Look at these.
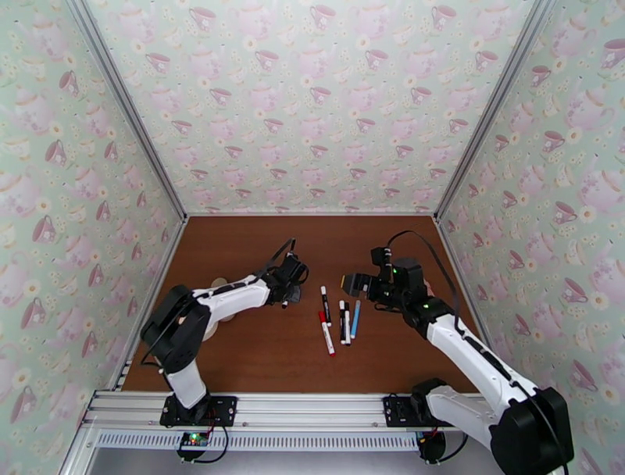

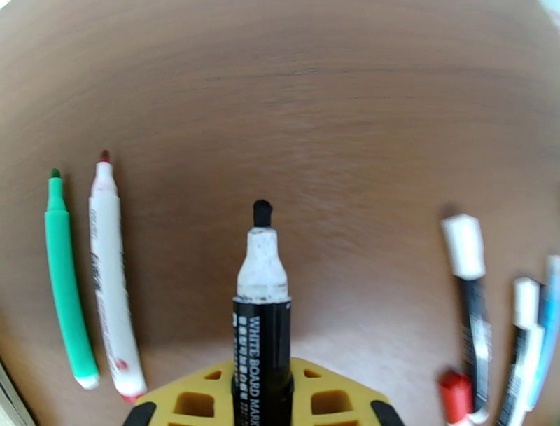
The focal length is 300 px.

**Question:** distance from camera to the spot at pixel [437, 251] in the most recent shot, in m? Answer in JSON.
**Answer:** {"answer_m": 0.141}

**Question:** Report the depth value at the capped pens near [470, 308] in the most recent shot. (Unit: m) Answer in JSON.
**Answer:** {"answer_m": 0.128}

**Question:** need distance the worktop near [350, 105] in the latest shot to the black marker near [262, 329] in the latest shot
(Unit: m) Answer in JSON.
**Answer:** {"answer_m": 0.128}

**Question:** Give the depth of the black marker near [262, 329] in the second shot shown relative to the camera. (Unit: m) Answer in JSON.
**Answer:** {"answer_m": 0.068}

